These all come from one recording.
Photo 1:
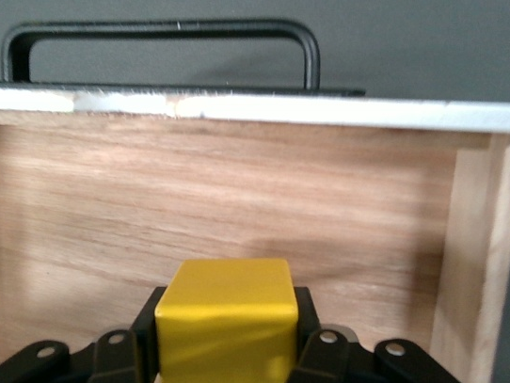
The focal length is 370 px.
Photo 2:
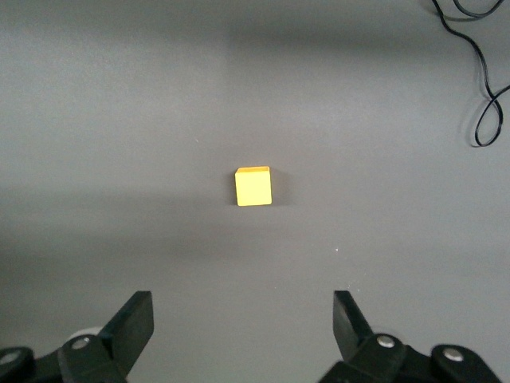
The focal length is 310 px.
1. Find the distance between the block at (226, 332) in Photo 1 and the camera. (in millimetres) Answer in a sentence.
The block at (226, 332) in Photo 1 is at a depth of 124 mm.
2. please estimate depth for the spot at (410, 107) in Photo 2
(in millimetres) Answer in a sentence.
Relative to the camera, the spot at (410, 107) in Photo 2 sits at a depth of 465 mm.
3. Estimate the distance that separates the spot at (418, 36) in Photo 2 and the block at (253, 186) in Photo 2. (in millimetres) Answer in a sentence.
Taking depth into account, the spot at (418, 36) in Photo 2 and the block at (253, 186) in Photo 2 are 323 mm apart.
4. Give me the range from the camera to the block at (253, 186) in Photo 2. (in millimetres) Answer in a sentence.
The estimated depth of the block at (253, 186) in Photo 2 from the camera is 446 mm.
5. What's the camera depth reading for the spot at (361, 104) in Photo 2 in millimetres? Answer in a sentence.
From the look of it, the spot at (361, 104) in Photo 2 is 466 mm from the camera.
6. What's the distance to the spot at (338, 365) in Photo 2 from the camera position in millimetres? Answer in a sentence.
The image puts the spot at (338, 365) in Photo 2 at a depth of 87 mm.
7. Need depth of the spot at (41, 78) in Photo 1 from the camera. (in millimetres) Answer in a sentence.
The range from the camera to the spot at (41, 78) in Photo 1 is 330 mm.
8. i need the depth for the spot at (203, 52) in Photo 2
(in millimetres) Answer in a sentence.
The depth at the spot at (203, 52) in Photo 2 is 455 mm.
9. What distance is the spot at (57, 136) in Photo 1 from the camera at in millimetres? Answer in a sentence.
From the look of it, the spot at (57, 136) in Photo 1 is 223 mm from the camera.
